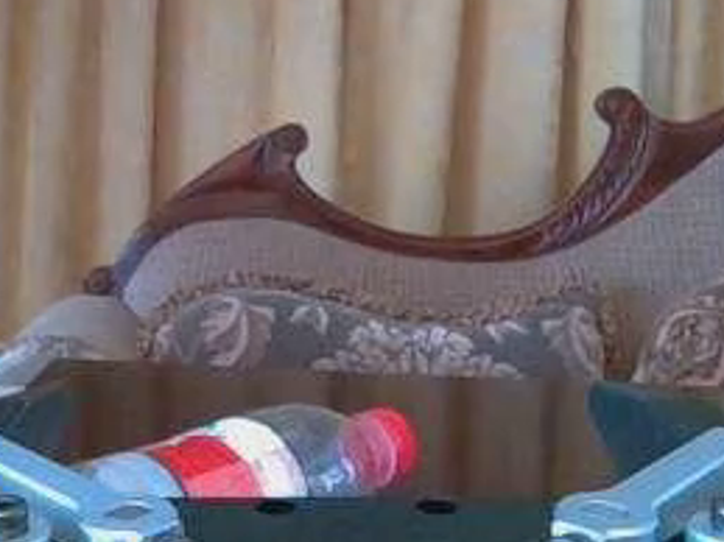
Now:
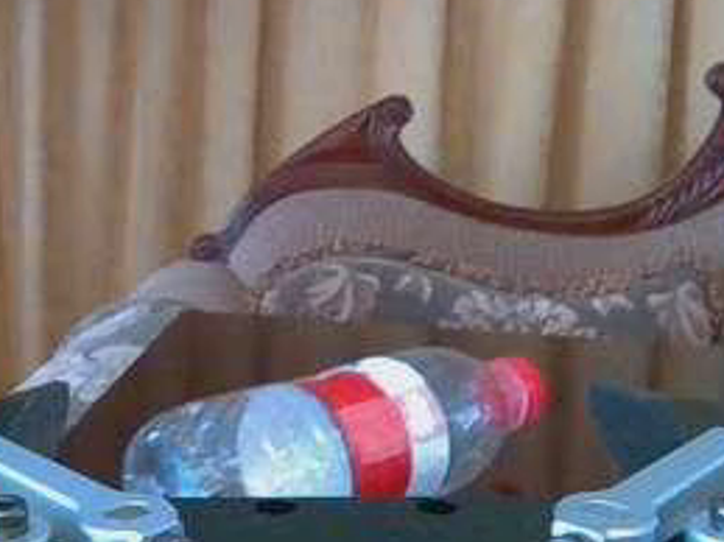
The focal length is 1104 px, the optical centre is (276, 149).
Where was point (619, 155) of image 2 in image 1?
[513, 180]
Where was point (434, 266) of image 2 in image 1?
[330, 296]
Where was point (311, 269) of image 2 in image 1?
[205, 302]
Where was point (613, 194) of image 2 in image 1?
[507, 219]
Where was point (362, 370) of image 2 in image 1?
[220, 432]
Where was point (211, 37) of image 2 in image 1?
[105, 66]
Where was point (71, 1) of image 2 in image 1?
out of view
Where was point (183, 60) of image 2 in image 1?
[77, 89]
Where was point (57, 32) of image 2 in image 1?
out of view
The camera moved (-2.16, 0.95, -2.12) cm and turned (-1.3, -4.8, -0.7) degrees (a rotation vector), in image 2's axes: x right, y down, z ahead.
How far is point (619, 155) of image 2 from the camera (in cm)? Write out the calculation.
Same point in image 1: (513, 180)
Lens distortion: small
Corrected for the turn = (513, 180) rotated by (1.3, 4.8, 0.7) degrees = (611, 159)
Disparity in x = 611 - 619 = -8 px, too small to triangulate
Depth ~ 234.3 cm
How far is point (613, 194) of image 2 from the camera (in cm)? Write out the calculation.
Same point in image 1: (507, 219)
Lens distortion: small
Corrected for the turn = (507, 219) rotated by (1.3, 4.8, 0.7) degrees = (604, 199)
Disparity in x = 604 - 613 = -9 px, too small to triangulate
Depth ~ 234.4 cm
